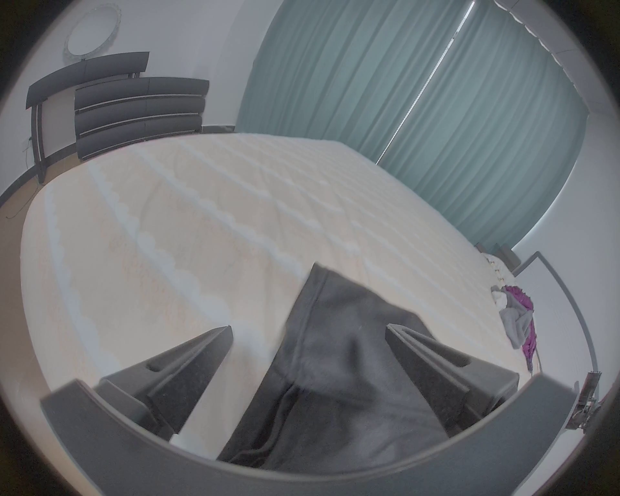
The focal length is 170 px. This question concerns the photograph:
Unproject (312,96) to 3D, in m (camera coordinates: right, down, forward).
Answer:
(0.031, -1.396, 1.206)

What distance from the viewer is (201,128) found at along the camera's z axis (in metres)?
1.357

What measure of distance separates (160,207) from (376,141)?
1563 mm

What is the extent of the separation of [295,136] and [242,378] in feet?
6.041

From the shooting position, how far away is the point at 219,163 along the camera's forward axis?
0.237 meters

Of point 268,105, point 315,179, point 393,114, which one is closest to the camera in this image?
point 315,179

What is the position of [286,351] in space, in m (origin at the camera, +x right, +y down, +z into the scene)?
(-0.016, 0.071, 0.103)

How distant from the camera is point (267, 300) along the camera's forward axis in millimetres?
126

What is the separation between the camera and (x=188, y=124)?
3.893 ft

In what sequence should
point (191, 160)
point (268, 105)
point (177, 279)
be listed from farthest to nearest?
point (268, 105), point (191, 160), point (177, 279)

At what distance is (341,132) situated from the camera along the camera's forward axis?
1289 mm

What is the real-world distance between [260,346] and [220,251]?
86 millimetres

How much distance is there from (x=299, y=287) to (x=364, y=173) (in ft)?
2.031

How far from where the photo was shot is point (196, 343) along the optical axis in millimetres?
64

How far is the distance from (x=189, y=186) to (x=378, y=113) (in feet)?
5.125

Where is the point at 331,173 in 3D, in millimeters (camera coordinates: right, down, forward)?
(58, -197, 414)

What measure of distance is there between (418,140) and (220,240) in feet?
5.261

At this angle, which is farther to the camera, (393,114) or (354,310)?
(393,114)

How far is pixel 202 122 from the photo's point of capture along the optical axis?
1332mm

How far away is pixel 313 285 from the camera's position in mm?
152

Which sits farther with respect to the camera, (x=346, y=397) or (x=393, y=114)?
(x=393, y=114)

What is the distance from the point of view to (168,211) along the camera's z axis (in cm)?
13.7

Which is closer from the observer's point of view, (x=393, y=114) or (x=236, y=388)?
(x=236, y=388)
